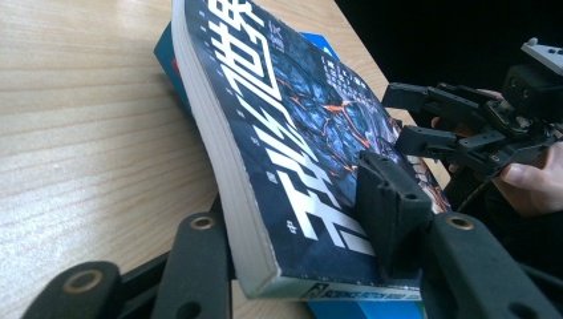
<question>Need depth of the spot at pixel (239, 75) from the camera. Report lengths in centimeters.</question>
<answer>approx. 12.7 centimeters</answer>
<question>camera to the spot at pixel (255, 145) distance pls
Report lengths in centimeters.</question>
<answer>approx. 9.8 centimeters</answer>
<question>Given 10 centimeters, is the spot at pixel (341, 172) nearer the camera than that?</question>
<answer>nope</answer>
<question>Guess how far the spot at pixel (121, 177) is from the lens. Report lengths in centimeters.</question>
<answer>approx. 13.5 centimeters</answer>
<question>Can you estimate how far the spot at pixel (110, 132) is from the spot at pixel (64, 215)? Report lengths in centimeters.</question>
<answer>approx. 4.5 centimeters</answer>
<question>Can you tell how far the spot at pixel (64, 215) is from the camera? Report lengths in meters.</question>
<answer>approx. 0.113 meters</answer>
